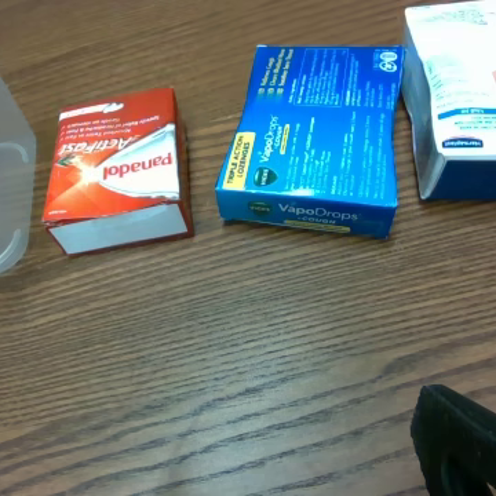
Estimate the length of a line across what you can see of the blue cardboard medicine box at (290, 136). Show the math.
Real size ≈ 7.2 cm
Edges: (235, 134), (389, 141)
Apparent size = √((389 - 235)² + (141 - 134)²) = 154 px
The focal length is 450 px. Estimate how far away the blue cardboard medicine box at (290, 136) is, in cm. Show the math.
Depth = focal length · real size / apparent size = 450 · 7.2 / 154 = 21.0 cm
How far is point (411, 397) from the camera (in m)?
0.174
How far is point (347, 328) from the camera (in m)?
0.193
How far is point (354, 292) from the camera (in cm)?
20.1
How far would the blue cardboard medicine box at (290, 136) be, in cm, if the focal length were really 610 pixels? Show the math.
Depth = focal length · real size / apparent size = 610 · 7.2 / 154 = 28.5 cm
